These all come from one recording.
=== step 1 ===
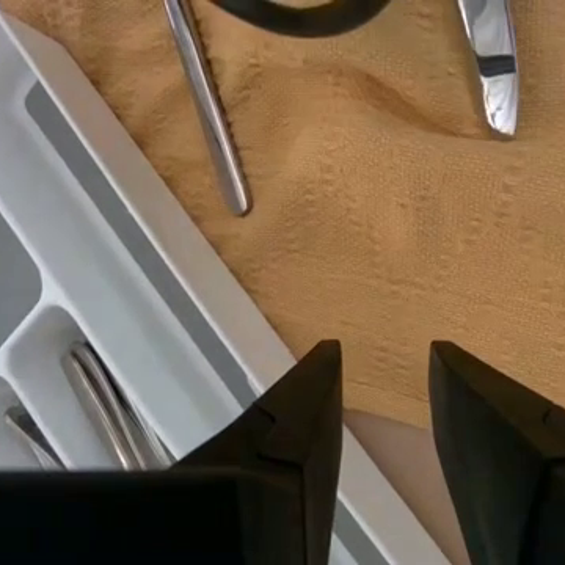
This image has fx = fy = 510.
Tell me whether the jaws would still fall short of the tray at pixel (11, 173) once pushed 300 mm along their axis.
No.

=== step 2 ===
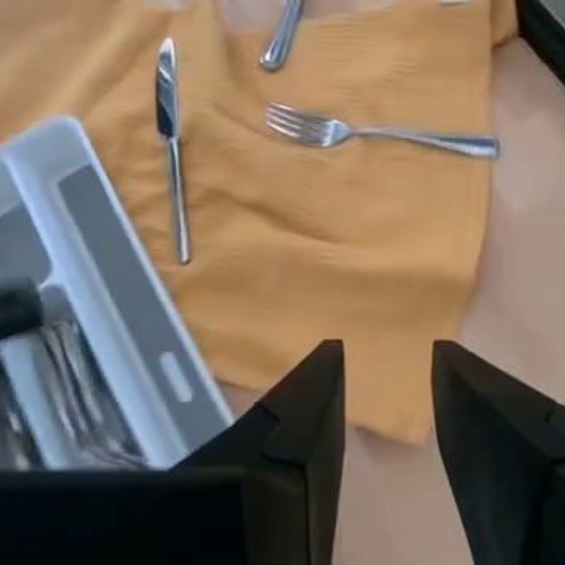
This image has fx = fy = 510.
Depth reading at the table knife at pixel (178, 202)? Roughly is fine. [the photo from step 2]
The camera is 425 mm from the table knife at pixel (178, 202).

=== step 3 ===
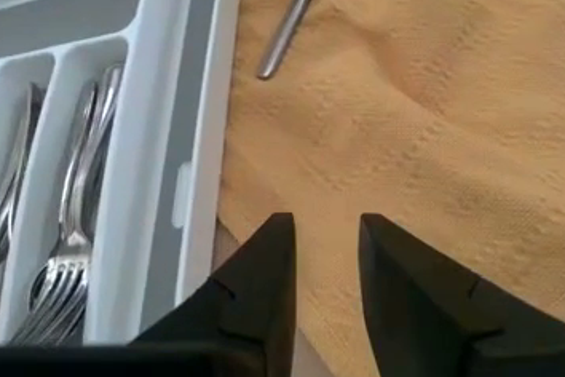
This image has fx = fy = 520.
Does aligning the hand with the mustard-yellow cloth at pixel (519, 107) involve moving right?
Yes.

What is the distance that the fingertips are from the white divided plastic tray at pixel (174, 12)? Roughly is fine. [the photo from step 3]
309 mm.

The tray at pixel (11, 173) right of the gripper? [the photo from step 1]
No.

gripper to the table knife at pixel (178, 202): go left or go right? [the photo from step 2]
left

